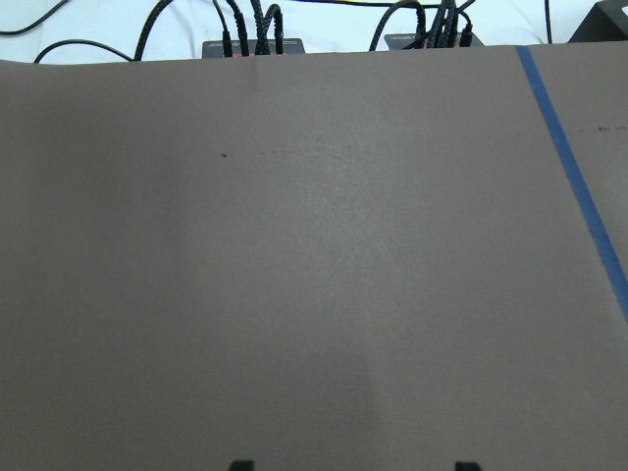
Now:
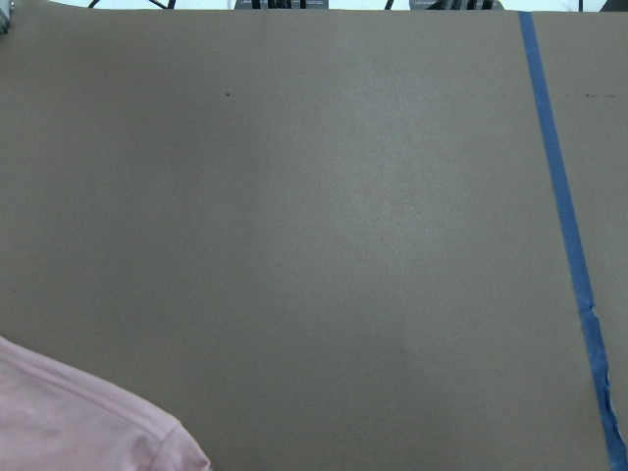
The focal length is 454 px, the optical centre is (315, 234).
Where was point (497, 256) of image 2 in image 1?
[550, 316]
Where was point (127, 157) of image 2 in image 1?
[110, 241]
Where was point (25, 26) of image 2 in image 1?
out of view
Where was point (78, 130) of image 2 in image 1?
[44, 213]
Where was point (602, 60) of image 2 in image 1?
[607, 92]
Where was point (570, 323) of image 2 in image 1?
out of view
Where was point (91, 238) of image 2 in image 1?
[76, 349]
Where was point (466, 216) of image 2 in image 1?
[509, 273]
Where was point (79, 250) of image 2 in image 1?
[62, 367]
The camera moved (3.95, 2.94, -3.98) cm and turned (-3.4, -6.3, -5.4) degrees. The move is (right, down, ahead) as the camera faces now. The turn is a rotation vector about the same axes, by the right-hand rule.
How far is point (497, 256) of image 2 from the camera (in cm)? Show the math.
In image 1: (550, 316)
Lens distortion: small
Without the rotation = (550, 316) rotated by (3.4, 6.3, 5.4) degrees = (606, 318)
Shift in x = 606 - 497 = 109 px
Pixels from centre = 606 - 315 = 291 px
Depth = (focal length · move right - pixels from centre · move ahead) / shift = (454 · 3.95 - 291 · (-3.98)) / 109 = (1793.3 - (-1158.18)) / 109 = 2951.48 / 109 = 27.1 cm
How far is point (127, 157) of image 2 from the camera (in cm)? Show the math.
In image 1: (110, 241)
Lens distortion: small
Without the rotation = (110, 241) rotated by (3.4, 6.3, 5.4) degrees = (169, 198)
Shift in x = 169 - 127 = 42 px
Pixels from centre = 169 - 315 = -146 px
Depth = (focal length · move right - pixels from centre · move ahead) / shift = (454 · 3.95 - (-146) · (-3.98)) / 42 = (1793.3 - 581.08) / 42 = 1212.22 / 42 = 28.9 cm
